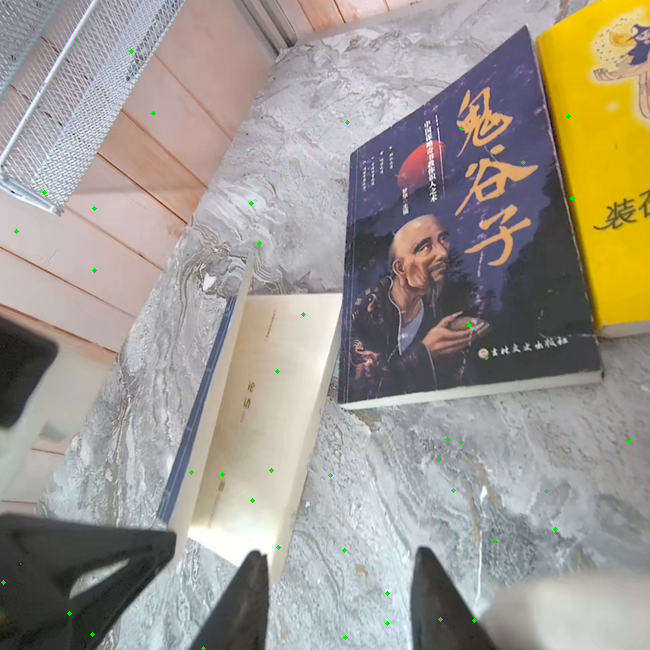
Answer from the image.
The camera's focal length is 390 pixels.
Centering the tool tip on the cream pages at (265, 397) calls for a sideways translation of 6.1 cm to the left.
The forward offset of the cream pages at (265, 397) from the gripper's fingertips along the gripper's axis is 19.1 cm.
